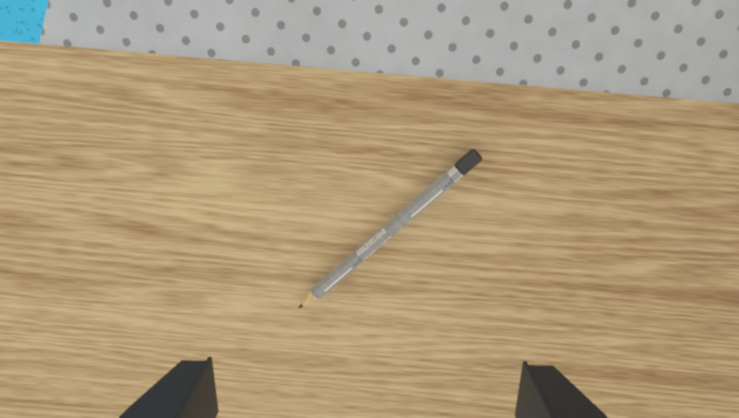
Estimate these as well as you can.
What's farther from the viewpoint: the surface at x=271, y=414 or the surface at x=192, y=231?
the surface at x=271, y=414
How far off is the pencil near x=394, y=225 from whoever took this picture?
8.5 inches
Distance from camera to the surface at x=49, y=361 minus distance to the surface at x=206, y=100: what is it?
1.9 inches
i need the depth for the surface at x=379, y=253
9.0 inches
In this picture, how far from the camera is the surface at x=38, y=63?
8.0 inches
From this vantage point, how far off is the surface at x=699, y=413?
10.1 inches
